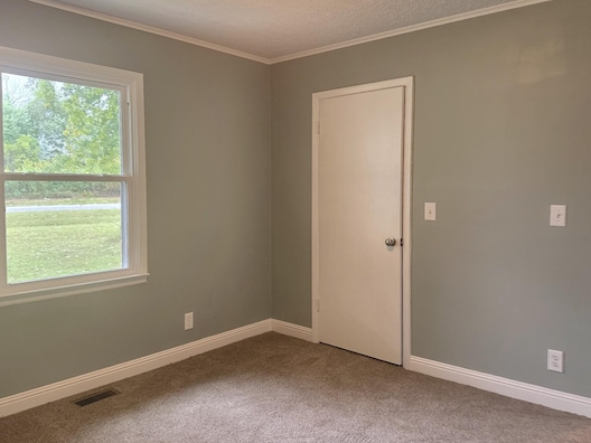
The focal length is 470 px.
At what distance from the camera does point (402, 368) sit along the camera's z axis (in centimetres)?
337

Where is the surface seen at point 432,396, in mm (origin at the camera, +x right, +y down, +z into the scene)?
(829, 1062, 2945)

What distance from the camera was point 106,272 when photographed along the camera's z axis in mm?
3008

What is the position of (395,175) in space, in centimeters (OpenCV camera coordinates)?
(70, -33, 335)

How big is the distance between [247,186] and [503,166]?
1.94 m

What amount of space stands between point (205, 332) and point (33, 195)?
5.39 feet

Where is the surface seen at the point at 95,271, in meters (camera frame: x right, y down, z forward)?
(-1.27, 0.32, 2.97)

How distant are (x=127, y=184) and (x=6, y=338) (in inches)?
44.9

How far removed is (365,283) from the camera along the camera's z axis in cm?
358

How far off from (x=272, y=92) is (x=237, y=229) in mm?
1230

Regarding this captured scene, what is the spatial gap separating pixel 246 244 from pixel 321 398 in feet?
4.88

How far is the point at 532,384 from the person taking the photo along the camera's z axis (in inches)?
114

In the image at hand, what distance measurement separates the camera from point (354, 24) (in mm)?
3112

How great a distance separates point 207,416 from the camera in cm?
264

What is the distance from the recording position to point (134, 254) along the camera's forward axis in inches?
124

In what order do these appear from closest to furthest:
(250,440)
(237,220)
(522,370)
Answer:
(250,440), (522,370), (237,220)

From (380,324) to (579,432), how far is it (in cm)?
132

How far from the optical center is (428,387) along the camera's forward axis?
3.07 meters

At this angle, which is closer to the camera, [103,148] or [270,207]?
[103,148]

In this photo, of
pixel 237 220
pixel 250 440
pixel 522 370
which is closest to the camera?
pixel 250 440

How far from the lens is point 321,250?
3.84 metres

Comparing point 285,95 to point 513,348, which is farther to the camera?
point 285,95
